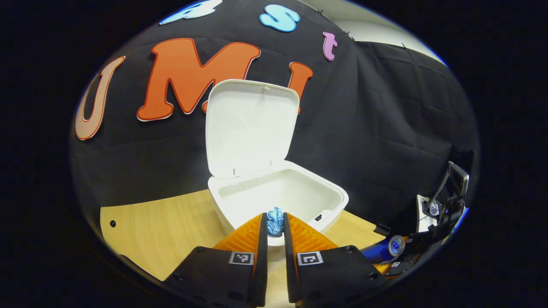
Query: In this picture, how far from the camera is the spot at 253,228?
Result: The camera is 4.2 inches from the spot at 253,228.
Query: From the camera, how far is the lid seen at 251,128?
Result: Maybe 10.5 inches.
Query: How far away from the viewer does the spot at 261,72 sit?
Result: Around 18.7 inches.
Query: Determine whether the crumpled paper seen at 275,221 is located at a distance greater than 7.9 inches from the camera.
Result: no
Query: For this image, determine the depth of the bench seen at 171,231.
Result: 12.5 inches from the camera.
